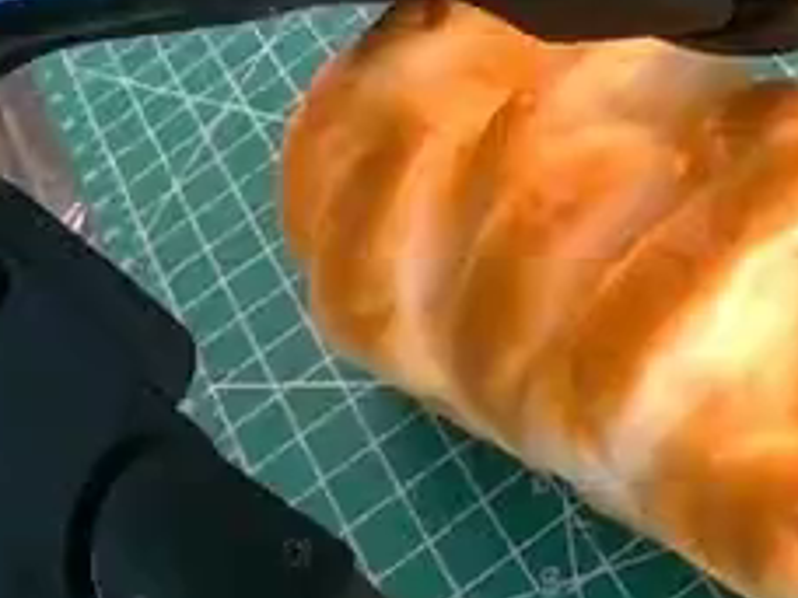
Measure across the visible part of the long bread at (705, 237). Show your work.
Real span: about 5.1 cm
Edge pixels: (566, 480), (792, 86)
Span in pixels = sqrt((792 - 566)^2 + (480 - 86)^2) = 454 px
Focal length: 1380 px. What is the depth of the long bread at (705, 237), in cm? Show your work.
Distance = focal length * real span / span in pixels = 1380 * 5.1 / 454 = 15.5 cm
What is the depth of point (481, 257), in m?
0.157
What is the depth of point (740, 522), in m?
0.139
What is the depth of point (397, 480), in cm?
20.6
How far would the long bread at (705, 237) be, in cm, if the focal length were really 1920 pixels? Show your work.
Distance = focal length * real span / span in pixels = 1920 * 5.1 / 454 = 21.6 cm
